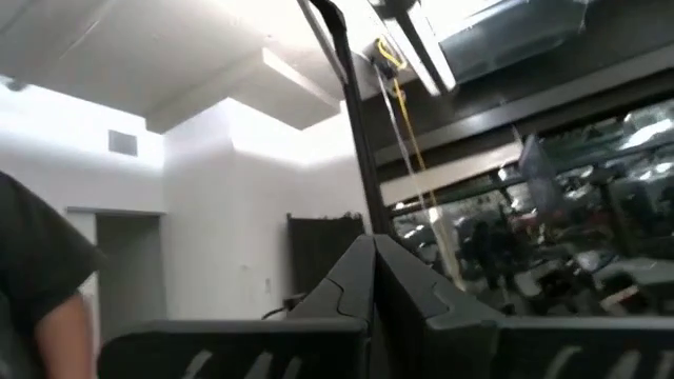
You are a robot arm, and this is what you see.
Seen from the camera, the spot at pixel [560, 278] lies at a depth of 0.56 meters.
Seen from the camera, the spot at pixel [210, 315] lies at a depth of 3.14 meters.
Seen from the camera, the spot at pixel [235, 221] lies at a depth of 3.18 meters.
